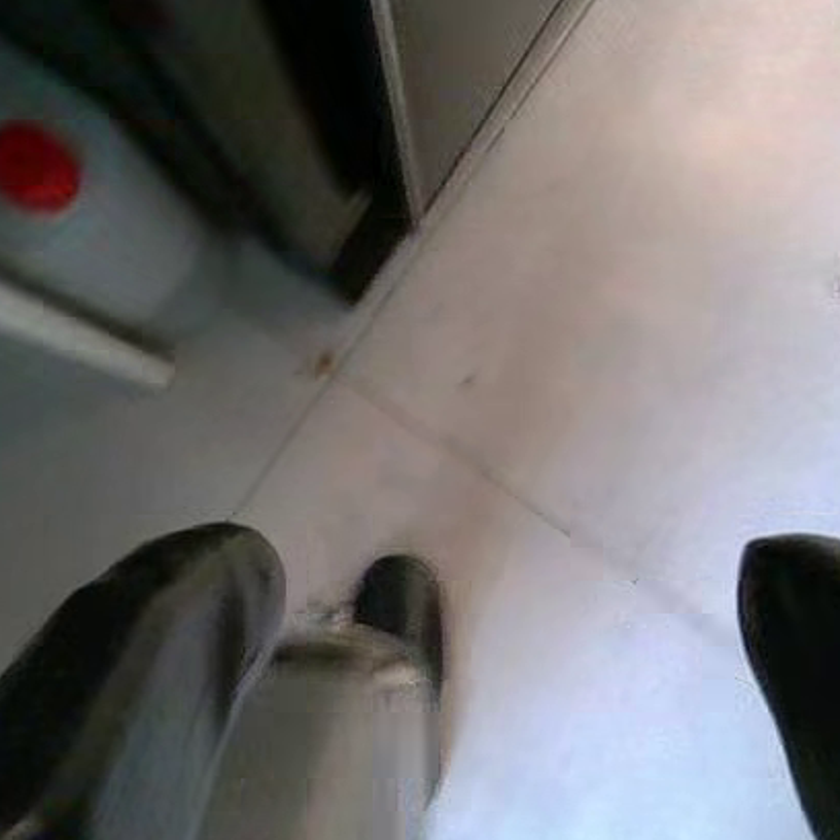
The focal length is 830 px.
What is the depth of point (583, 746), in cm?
60.5
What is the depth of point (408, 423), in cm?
62.5
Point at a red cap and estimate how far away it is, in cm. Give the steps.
Position in the image: (9, 173)
Edge pixels: (4, 196), (60, 139)
Size in the image = sqrt((60 - 4)^2 + (196 - 139)^2) = 80 px
Physical size: about 4.1 cm
Distance from the camera = focal length * physical size / size in the image = 830 * 4.1 / 80 = 42.5 cm
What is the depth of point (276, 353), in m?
0.634
